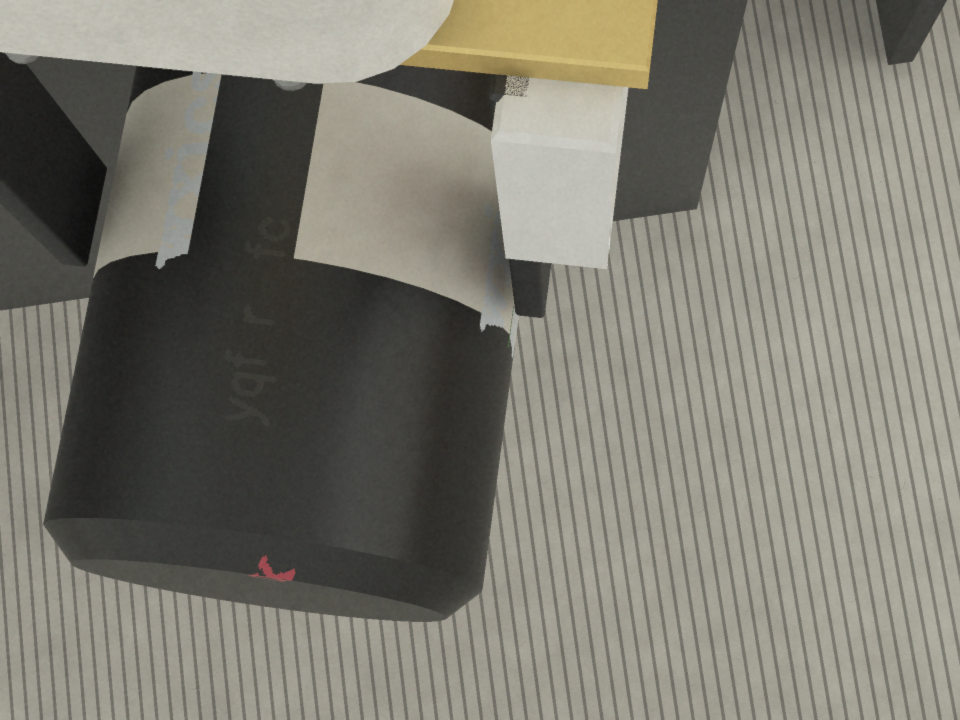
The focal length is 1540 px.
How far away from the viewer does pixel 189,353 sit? 0.258 m
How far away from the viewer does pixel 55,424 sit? 1.235 m
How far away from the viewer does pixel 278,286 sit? 0.259 m
